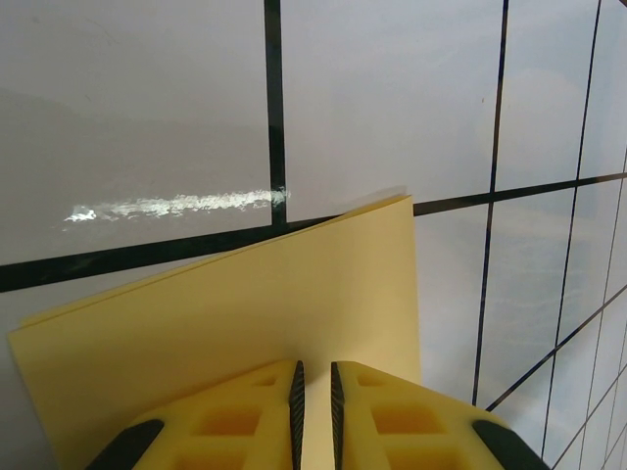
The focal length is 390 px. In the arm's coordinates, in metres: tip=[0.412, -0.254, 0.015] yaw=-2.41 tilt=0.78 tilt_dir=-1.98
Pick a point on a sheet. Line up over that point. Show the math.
Sheet: pixel (246, 305)
Where the gripper would land: (306, 372)
Gap right in the image ≈ -0.017 m
Gap up in the image ≈ 0.022 m
Image right, in the arm's axes = (cos(yaw), sin(yaw)) = (cos(-2.41), sin(-2.41)) = (-0.744, -0.668)
Image up, in the arm's axes = (-sin(yaw), cos(yaw)) = (0.668, -0.744)
Move = gap right * image right + gap up * image up = -0.017 * (-0.744, -0.668) + 0.022 * (0.668, -0.744) = (0.027, -0.005) m
New position = tip + move = (0.412, -0.254) + (0.027, -0.005) = (0.439, -0.259) m
Length of the move = sqrt(0.027^2 + (-0.005)^2) = 0.027 m
Lined up before moving (within 0.02 m)? 0.027 >= 0.02, so no
